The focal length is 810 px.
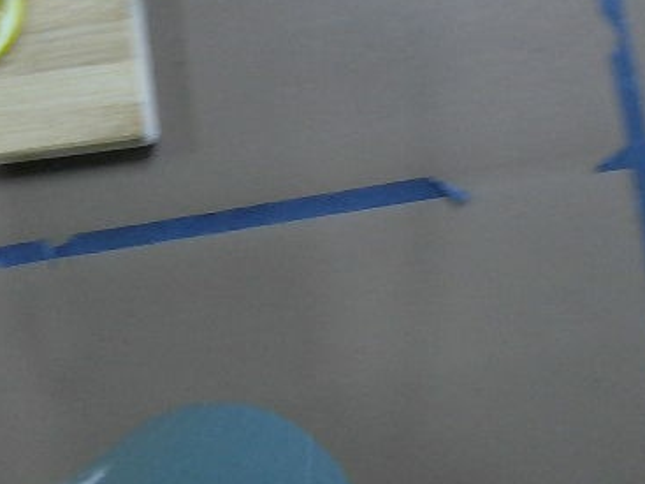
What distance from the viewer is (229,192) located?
0.370 m

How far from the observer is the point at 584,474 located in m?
0.356

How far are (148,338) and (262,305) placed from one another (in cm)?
5.5

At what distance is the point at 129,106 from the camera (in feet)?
1.176

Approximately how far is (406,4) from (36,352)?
233 millimetres

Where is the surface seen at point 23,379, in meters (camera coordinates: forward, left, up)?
(0.377, 0.139, -0.064)

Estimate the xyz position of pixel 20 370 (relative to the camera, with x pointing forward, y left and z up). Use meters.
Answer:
(0.378, 0.141, -0.060)

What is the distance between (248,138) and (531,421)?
177 mm

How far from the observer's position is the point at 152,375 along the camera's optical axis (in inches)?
14.65

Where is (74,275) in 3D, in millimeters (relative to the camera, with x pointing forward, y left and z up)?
(375, 115, -15)

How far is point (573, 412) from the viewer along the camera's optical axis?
0.356 metres

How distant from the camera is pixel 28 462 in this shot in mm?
377

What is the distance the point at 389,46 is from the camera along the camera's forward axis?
36.4 cm

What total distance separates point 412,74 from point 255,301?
0.124 meters

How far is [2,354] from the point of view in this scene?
1.242 feet

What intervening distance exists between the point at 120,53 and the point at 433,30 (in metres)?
0.140

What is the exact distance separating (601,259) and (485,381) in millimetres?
73

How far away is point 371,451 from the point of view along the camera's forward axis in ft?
1.192
